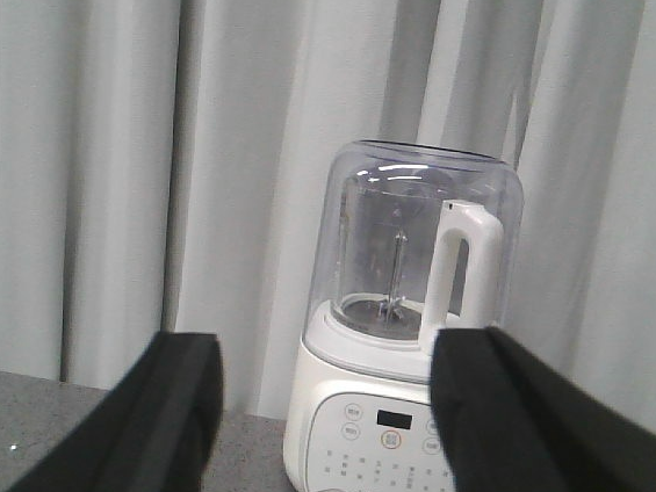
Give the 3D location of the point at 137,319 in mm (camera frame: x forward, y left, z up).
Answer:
(733, 240, -93)

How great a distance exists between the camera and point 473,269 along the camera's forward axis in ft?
1.708

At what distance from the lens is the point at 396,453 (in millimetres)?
523

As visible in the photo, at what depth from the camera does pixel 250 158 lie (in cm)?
68.6

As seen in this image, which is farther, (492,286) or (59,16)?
(59,16)

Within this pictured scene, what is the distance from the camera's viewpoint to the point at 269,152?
692mm

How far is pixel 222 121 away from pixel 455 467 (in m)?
0.615

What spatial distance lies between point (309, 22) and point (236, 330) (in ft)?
1.258

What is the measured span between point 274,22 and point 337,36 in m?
0.079

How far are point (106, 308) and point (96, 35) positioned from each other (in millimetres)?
340

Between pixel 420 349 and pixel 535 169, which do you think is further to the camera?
pixel 535 169

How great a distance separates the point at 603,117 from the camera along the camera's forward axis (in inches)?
25.25

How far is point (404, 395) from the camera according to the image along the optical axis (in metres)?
0.513

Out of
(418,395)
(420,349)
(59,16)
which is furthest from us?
(59,16)

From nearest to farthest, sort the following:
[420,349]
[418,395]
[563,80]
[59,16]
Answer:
[418,395] → [420,349] → [563,80] → [59,16]

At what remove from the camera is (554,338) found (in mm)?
692

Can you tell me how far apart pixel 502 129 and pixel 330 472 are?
0.425 m

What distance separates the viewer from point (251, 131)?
67.8 cm

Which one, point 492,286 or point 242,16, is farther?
point 242,16

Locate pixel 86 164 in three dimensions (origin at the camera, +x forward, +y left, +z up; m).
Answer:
(0.721, 0.303, 0.103)

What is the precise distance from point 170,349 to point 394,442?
1.493ft

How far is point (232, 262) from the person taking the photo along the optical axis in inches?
27.91

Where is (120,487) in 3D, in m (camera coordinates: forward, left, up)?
(0.071, 0.025, -0.029)
